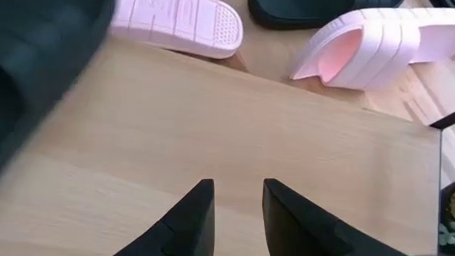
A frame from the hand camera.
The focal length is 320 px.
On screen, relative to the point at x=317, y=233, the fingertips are higher.
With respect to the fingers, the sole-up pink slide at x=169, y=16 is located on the left.
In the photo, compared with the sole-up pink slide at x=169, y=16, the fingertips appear lower.
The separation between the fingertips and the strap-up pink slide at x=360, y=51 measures 12.3 inches.
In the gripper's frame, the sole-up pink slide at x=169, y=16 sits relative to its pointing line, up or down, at 2.2 inches up.
